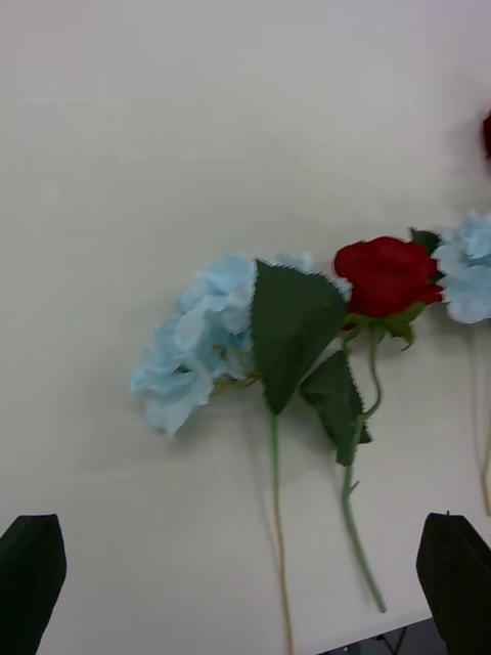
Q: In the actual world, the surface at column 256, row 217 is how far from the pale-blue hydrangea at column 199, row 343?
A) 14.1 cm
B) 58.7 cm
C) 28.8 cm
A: A
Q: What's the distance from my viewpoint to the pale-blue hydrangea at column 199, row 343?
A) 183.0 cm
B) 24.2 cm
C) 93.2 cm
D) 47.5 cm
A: B
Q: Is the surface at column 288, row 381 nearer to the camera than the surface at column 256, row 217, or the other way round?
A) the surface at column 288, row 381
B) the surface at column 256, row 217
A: A
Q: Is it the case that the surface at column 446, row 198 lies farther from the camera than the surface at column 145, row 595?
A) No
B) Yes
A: B
